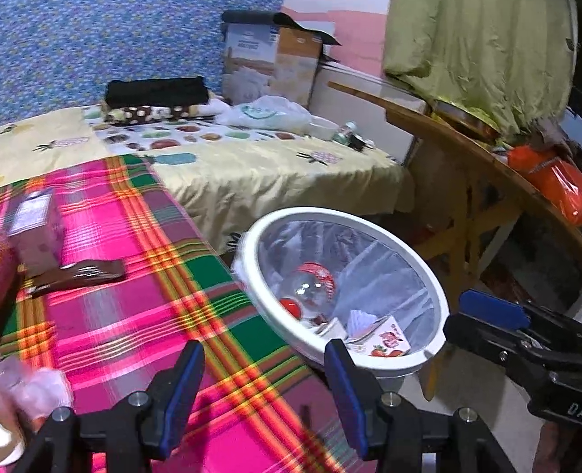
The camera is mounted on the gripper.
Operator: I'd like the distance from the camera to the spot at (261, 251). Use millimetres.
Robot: 306 mm
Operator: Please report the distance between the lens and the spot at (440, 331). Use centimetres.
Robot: 24.0 cm
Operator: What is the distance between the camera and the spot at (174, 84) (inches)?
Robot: 36.5 in
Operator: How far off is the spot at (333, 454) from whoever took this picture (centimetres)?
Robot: 13.0 cm
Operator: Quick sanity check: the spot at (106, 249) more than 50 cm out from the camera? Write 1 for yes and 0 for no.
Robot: 0
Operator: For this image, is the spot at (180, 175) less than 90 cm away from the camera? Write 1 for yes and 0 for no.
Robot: 1
